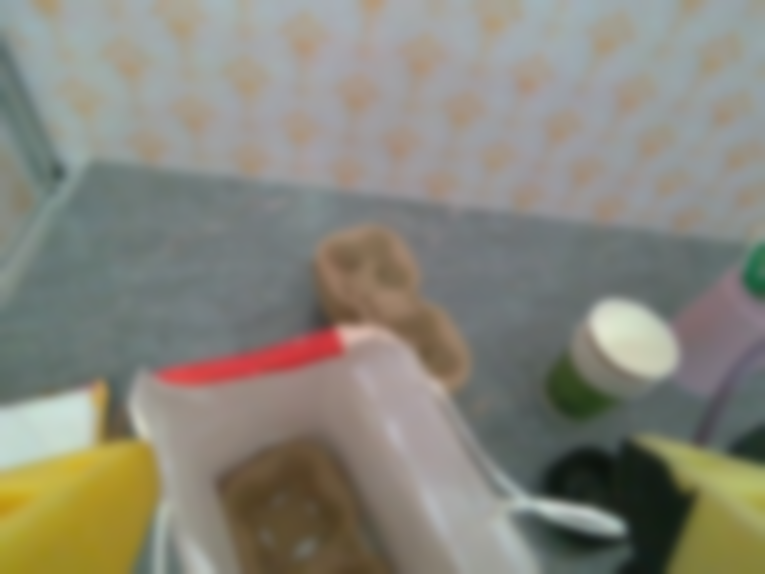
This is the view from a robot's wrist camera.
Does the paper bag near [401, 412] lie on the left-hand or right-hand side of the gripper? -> Right
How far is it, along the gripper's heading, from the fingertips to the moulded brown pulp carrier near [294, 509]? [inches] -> 9.2 inches
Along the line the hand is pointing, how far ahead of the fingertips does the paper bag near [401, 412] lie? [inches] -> 5.8 inches
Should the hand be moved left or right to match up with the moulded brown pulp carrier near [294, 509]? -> Left
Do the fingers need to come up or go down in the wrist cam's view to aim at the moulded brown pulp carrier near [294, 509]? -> Down
